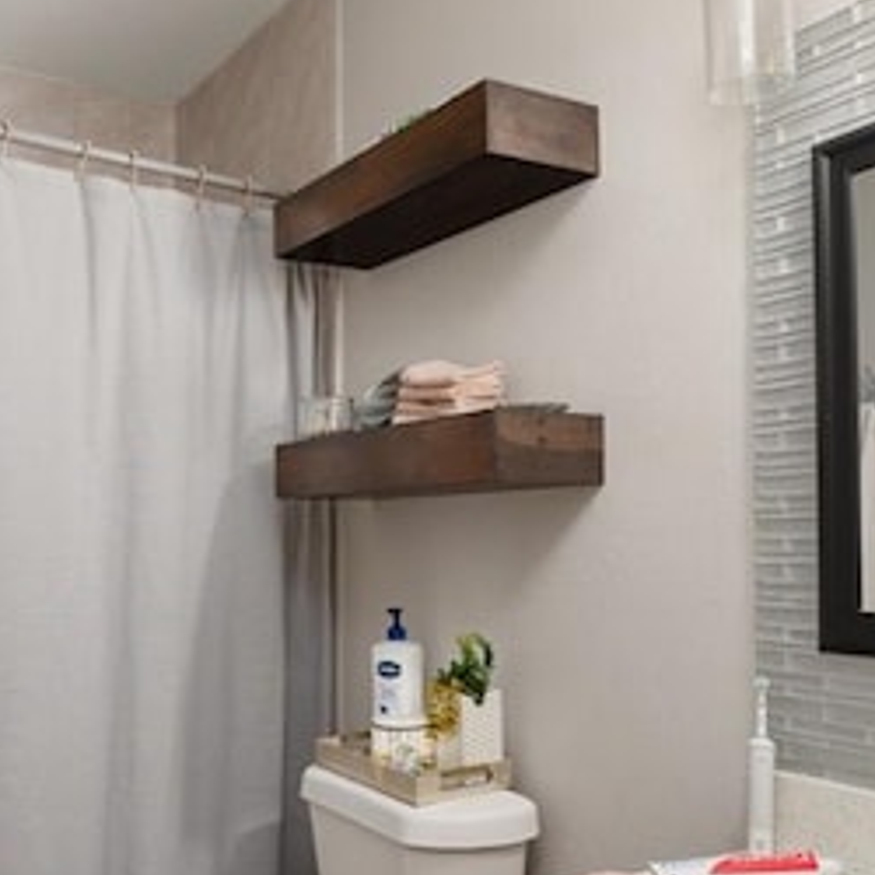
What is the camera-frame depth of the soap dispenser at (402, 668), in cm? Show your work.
Edges: (396, 606), (398, 730)
Actual size parallel to the image plane ≈ 20.1 cm
Apparent size = √((398 - 396)² + (730 - 606)²) = 124 px
Focal length ≈ 1030 px
Distance = focal length × actual size / apparent size = 1030 × 20.1 / 124 = 167.0 cm
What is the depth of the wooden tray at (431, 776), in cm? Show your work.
Edges: (314, 752), (511, 787)
Actual size parallel to the image plane ≈ 30.5 cm
Apparent size = √((511 - 314)² + (787 - 752)²) = 200 px
Distance = focal length × actual size / apparent size = 1030 × 30.5 / 200 = 157.1 cm
